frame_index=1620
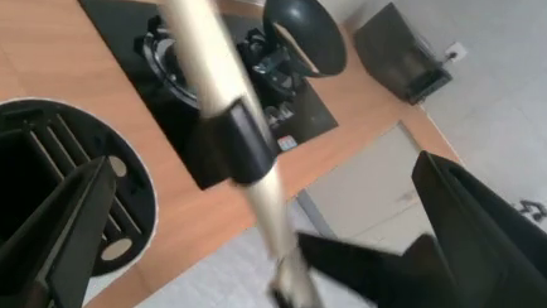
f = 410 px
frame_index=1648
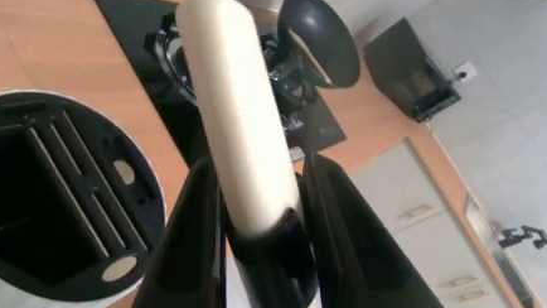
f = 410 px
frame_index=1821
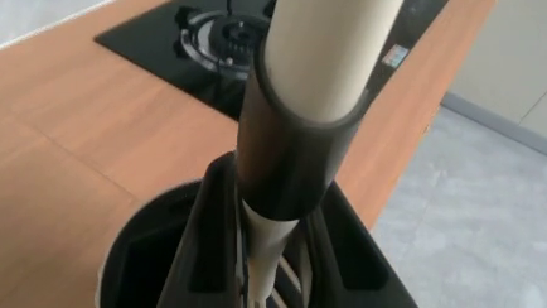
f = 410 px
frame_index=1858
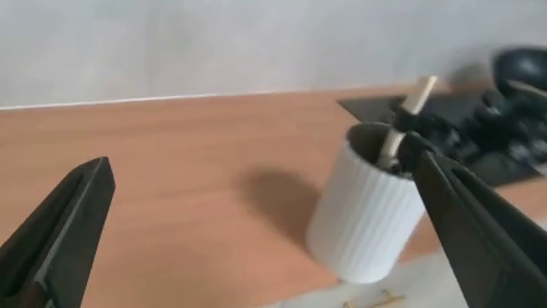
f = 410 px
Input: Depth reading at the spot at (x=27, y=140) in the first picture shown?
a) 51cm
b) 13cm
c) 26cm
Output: c
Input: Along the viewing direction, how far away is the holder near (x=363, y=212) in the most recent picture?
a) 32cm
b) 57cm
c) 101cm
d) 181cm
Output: b
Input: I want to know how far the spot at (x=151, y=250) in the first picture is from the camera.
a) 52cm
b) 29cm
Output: a
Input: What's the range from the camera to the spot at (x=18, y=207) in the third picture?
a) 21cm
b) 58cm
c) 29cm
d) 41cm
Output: d
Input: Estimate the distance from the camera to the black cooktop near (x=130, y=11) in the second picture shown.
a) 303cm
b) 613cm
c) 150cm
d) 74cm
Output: d
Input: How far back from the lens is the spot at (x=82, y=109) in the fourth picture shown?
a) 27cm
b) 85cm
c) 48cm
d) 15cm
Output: b
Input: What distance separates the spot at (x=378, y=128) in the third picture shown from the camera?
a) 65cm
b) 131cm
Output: a
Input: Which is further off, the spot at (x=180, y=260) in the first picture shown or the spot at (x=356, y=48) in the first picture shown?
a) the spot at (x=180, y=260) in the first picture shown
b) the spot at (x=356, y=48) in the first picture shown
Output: b
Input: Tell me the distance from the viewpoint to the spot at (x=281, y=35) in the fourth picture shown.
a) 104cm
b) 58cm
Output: a
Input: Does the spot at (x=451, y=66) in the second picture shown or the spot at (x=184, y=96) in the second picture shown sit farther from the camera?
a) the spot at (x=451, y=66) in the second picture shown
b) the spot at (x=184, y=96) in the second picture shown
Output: a
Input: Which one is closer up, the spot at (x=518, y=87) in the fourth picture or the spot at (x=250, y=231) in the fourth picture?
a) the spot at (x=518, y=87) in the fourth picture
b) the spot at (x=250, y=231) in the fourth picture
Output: b
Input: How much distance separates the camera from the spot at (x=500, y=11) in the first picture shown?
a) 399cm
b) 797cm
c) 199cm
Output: c
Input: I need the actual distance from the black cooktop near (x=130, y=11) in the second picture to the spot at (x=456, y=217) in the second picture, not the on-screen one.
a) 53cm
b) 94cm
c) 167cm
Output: c
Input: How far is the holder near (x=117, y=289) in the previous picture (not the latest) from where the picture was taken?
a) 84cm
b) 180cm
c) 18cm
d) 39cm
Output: c
